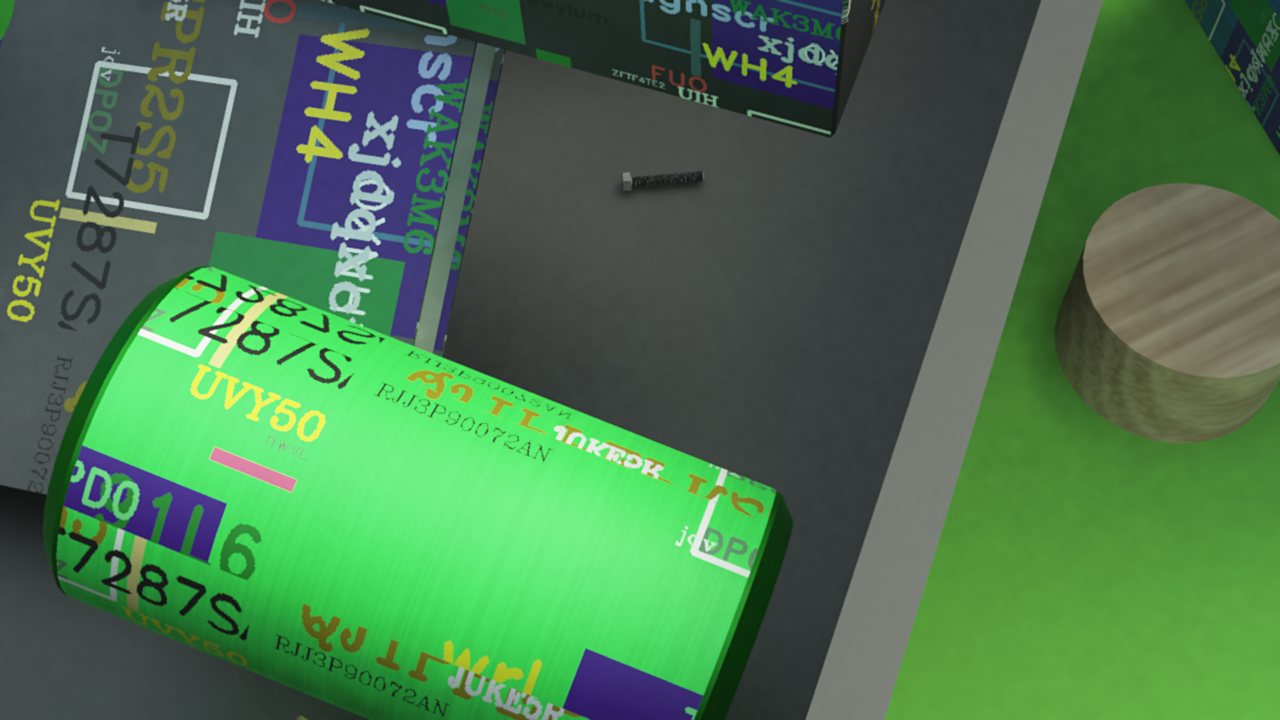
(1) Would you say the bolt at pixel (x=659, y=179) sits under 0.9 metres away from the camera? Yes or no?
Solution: yes
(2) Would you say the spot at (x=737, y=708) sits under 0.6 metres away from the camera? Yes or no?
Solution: yes
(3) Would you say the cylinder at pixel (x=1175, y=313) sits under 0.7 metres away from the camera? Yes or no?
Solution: yes
